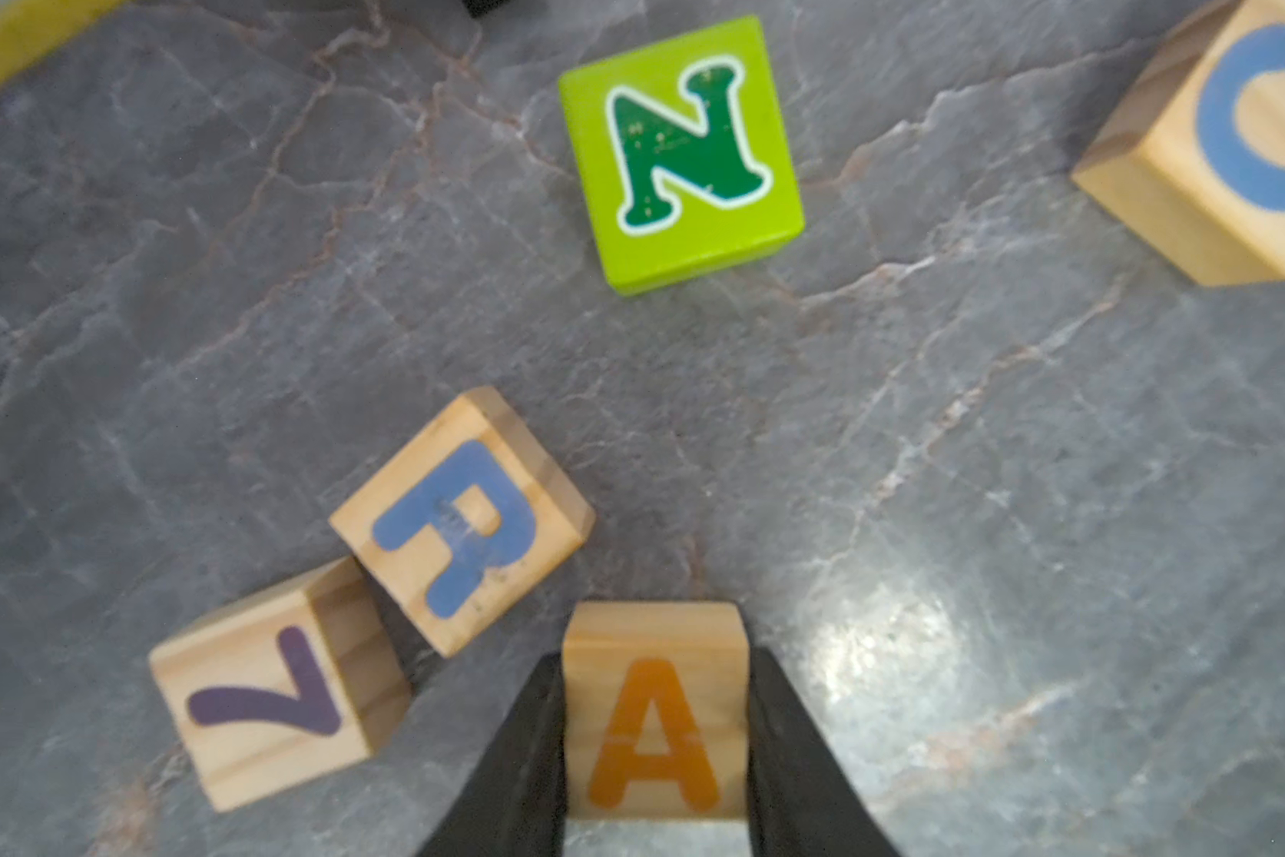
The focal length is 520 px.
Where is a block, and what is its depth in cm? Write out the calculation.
Pixel: (675, 128)
Endpoints: (582, 183), (784, 131)
Span in pixels = √((784 - 582)² + (183 - 131)²) = 209 px
Real span ≈ 2.8 cm
Depth = focal length · real span / span in pixels = 520 · 2.8 / 209 = 7.0 cm
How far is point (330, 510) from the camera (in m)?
0.096
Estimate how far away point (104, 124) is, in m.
0.091
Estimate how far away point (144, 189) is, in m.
0.092
